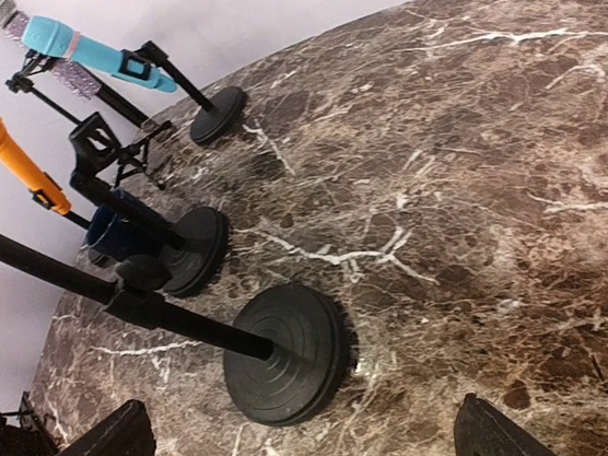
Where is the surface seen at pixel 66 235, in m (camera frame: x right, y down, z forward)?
(-0.537, 0.015, 0.730)

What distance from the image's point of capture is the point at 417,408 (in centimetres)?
20.4

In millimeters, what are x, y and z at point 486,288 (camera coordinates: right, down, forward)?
(115, 37, 215)

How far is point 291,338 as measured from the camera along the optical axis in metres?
0.27

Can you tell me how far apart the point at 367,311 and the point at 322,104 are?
0.26m

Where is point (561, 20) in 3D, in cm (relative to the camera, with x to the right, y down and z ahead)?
(25.1, -20.5, 26.8)

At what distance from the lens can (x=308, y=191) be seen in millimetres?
357

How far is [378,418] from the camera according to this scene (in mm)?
214

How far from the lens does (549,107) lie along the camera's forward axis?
0.793 ft

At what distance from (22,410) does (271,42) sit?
874 mm

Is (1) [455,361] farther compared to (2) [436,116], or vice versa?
(2) [436,116]

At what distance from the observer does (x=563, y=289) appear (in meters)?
0.18

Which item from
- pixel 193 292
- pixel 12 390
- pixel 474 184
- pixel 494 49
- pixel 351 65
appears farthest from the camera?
pixel 12 390

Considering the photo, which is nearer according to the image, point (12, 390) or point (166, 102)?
point (12, 390)

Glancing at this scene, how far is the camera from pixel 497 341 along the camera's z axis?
0.640 feet

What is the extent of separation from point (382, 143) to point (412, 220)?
0.09 meters

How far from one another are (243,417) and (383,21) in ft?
1.57

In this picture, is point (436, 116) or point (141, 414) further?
point (436, 116)

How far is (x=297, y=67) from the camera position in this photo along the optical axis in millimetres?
500

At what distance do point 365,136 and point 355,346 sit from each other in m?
0.20

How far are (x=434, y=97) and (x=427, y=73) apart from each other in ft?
0.13

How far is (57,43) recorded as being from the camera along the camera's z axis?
0.34m

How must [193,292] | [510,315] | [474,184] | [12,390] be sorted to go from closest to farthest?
1. [510,315]
2. [474,184]
3. [193,292]
4. [12,390]
